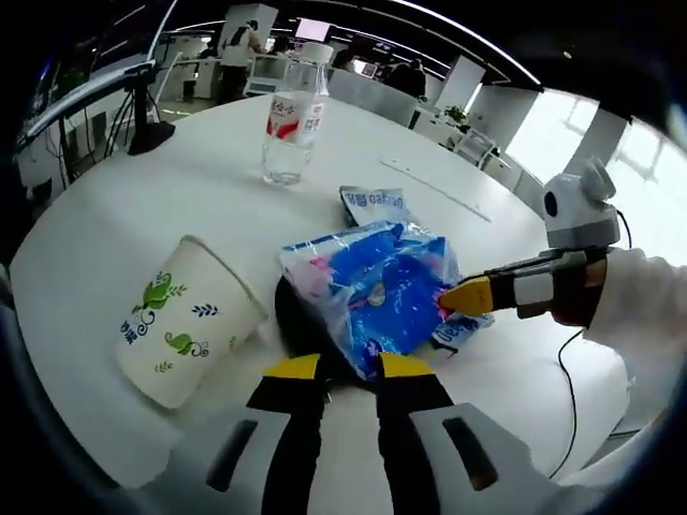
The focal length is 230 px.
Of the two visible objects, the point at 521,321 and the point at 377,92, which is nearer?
the point at 521,321

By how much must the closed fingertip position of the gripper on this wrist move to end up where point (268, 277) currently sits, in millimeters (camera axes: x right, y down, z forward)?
(-63, -32, 50)

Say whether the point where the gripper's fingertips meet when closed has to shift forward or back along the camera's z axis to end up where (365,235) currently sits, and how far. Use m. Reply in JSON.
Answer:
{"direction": "forward", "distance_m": 0.065}

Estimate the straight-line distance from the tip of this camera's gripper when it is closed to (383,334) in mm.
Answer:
29

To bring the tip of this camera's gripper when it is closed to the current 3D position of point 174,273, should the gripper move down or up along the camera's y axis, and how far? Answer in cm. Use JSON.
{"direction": "up", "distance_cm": 4.2}

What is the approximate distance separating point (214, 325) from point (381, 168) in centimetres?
39.3

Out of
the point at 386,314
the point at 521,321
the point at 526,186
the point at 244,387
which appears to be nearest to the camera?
the point at 244,387

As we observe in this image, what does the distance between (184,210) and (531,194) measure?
1.687 meters

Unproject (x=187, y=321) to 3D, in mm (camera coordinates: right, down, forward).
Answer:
(-73, 30, 79)

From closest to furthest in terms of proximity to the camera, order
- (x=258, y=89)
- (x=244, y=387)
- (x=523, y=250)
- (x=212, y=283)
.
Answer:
(x=212, y=283)
(x=244, y=387)
(x=523, y=250)
(x=258, y=89)

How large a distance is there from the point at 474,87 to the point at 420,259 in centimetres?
613.2

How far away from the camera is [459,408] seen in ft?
0.184

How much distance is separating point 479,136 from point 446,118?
0.567m

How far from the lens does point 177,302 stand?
80 mm

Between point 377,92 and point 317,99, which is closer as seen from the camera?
point 317,99

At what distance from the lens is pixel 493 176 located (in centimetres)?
271.4

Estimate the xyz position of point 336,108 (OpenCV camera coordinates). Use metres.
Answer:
(-0.048, -0.516, 0.681)

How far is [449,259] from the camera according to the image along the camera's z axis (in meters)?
0.196

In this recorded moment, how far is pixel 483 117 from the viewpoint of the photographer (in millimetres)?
4161

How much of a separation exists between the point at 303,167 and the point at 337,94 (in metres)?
0.890

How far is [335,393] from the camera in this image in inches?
5.18

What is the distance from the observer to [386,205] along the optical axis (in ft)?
0.924

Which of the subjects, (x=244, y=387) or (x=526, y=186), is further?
(x=526, y=186)

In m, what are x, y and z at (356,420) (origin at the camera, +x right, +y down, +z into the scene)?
(0.004, 0.110, 0.123)

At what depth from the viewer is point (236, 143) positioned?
0.305 meters

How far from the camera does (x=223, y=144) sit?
0.292 metres
